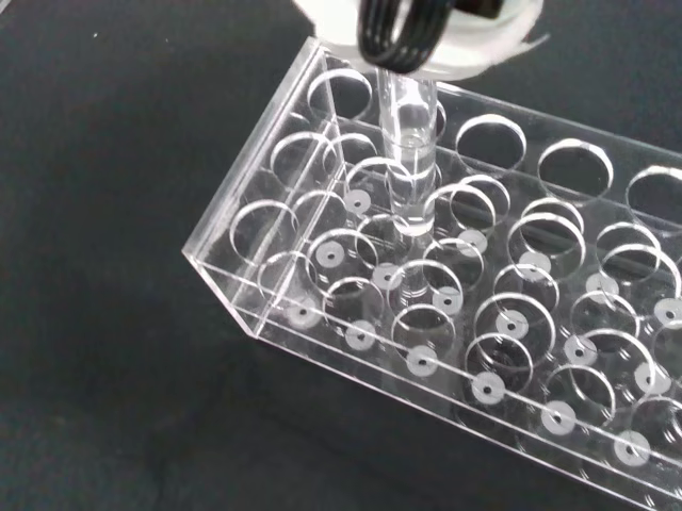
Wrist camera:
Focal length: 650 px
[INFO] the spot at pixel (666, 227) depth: 243 mm
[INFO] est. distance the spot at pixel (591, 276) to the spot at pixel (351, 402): 98 mm
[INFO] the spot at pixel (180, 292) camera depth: 251 mm
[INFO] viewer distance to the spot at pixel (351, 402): 229 mm
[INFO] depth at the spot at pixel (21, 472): 230 mm
